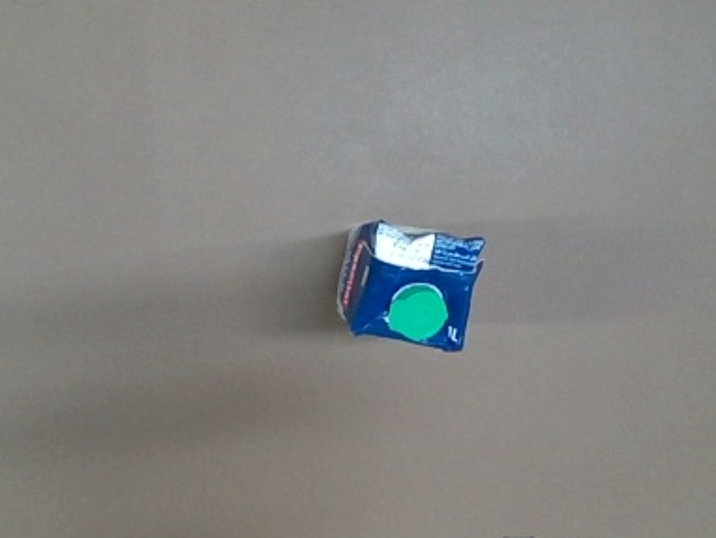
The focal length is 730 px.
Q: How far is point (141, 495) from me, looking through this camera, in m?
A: Around 0.637 m
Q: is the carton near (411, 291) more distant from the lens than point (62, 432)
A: No
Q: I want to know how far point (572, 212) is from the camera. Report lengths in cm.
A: Around 62.0 cm
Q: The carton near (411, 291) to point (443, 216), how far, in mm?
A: Around 213 mm
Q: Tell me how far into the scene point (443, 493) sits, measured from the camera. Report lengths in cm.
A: Around 64.7 cm
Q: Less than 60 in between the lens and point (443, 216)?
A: Yes
